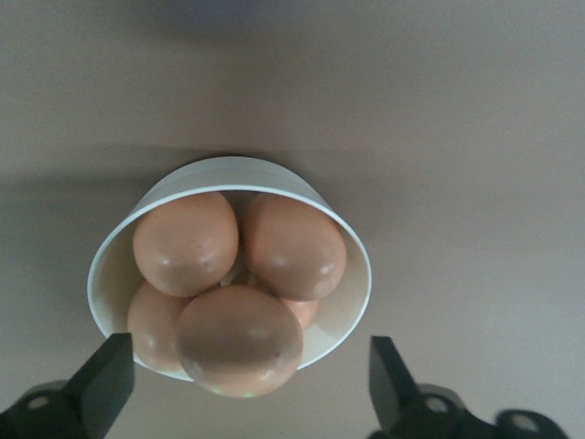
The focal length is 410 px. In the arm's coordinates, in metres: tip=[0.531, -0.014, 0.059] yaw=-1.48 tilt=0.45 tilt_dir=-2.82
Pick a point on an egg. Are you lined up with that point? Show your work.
Egg: pixel (238, 338)
Where the gripper would land: (255, 347)
Offset right in the picture ≈ -0.007 m
Offset up in the picture ≈ 0.016 m
Picture right, in the arm's axes = (cos(yaw), sin(yaw)) = (cos(-1.48), sin(-1.48)) = (0.091, -0.996)
Picture up, in the arm's axes = (-sin(yaw), cos(yaw)) = (0.996, 0.091)
Move = offset right × picture right + offset up × picture up = -0.007 × (0.091, -0.996) + 0.016 × (0.996, 0.091) = (0.015, 0.008) m
Goal = tip + move = (0.531, -0.014) + (0.015, 0.008) = (0.546, -0.006) m
Length of the move = √(0.015² + 0.008²) = 0.017 m
Lined up (within 0.02 m)? 0.017 < 0.02, so yes
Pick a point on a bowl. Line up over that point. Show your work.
Bowl: pixel (355, 281)
Where the gripper would land: (255, 347)
Offset right in the picture ≈ 0.048 m
Offset up in the picture ≈ 0.006 m
Picture right, in the arm's axes = (cos(yaw), sin(yaw)) = (cos(-1.48), sin(-1.48)) = (0.091, -0.996)
Picture up, in the arm's axes = (-sin(yaw), cos(yaw)) = (0.996, 0.091)
Move = offset right × picture right + offset up × picture up = 0.048 × (0.091, -0.996) + 0.006 × (0.996, 0.091) = (0.010, -0.047) m
Goal = tip + move = (0.531, -0.014) + (0.010, -0.047) = (0.541, -0.061) m
Length of the move = √(0.010² + (-0.047)²) = 0.048 m
Lined up already (within 0.02 m)? 0.048 ≥ 0.02, so no
